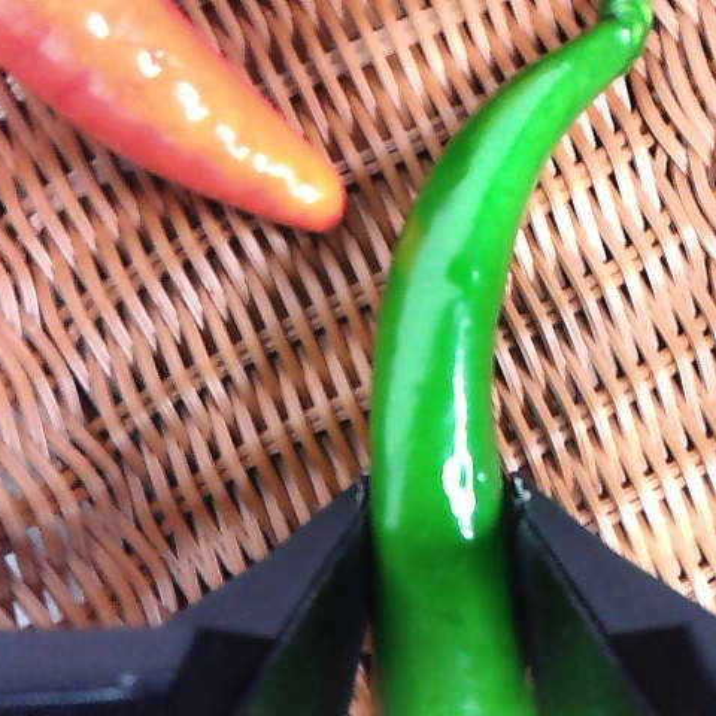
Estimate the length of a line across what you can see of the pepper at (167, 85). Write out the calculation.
Physical span ≈ 2.5 cm
Edge pixels: (117, 151), (203, 39)
Span in pixels = √((203 − 117)² + (151 − 39)²) = 141 px
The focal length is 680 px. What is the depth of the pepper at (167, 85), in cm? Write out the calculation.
Depth = focal length × physical span ÷ span in pixels = 680 × 2.5 ÷ 141 = 12.1 cm
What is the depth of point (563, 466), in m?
0.14
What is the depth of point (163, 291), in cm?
14.1
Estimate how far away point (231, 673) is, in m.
0.07
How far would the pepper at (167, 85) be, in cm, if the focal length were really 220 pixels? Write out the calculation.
Depth = focal length × physical span ÷ span in pixels = 220 × 2.5 ÷ 141 = 3.9 cm
